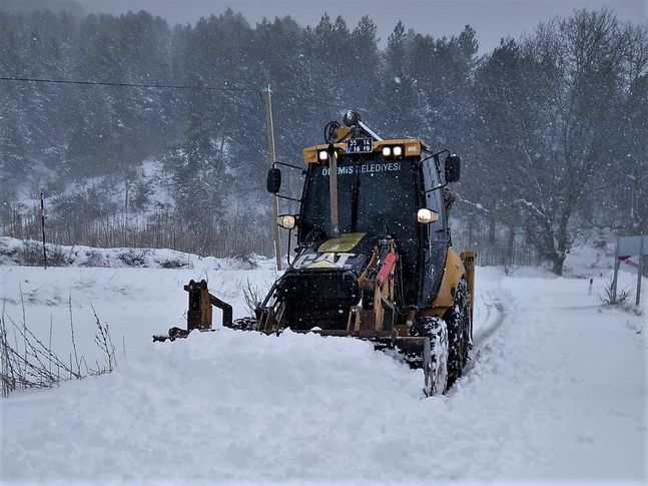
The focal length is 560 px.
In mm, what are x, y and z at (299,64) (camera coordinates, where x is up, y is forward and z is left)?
(11315, 35719, 1526)

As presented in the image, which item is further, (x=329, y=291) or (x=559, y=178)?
(x=559, y=178)

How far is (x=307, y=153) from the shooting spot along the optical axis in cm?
622

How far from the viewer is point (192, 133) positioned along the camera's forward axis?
36.3 m

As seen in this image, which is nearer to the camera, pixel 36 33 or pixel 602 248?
pixel 602 248

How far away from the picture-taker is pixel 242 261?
15.7 metres

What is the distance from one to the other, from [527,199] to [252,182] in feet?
61.0

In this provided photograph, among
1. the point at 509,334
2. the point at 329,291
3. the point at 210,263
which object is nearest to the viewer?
the point at 329,291

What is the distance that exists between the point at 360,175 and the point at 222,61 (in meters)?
37.5

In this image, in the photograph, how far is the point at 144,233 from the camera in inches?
625

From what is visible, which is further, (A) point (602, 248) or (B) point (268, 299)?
(A) point (602, 248)

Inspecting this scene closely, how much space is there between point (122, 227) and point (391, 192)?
13.0m

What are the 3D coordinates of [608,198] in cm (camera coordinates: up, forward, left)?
(218, 2781, -1406)

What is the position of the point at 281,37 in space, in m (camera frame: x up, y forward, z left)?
(14.62, 40.06, 2.99)

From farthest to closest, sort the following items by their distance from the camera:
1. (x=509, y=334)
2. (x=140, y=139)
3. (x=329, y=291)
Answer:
1. (x=140, y=139)
2. (x=509, y=334)
3. (x=329, y=291)

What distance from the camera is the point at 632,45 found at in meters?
23.9

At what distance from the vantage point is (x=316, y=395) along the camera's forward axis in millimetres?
3555

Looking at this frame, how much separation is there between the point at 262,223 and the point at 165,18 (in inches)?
1676

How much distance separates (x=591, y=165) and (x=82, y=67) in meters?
37.4

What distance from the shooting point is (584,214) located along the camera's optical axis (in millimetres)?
28688

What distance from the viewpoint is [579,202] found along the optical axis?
27.5 m

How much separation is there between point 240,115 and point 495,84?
51.6ft

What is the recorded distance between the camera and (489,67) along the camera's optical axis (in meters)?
30.4
